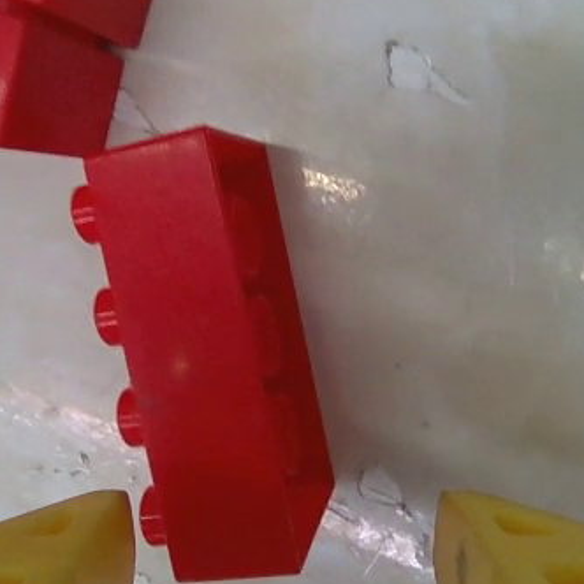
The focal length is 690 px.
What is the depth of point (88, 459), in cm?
13.7
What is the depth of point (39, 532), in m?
0.078
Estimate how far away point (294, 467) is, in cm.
10.2
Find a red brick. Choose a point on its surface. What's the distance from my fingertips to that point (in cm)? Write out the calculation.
Where the fingertips would meet: pixel (284, 525), depth: about 9.3 cm
Red brick: pixel (210, 363), depth: about 9.7 cm
Forward = object depth - fingertip depth = 9.7 - 9.3 = 0.4 cm
Right of the fingertips: about -1.0 cm
Down from the fingertips: about -2.2 cm
Distance = sqrt(forward^2 + right^2 + down^2) = sqrt(0.4^2 + (-1.0)^2 + (-2.2)^2) = 2.4 cm
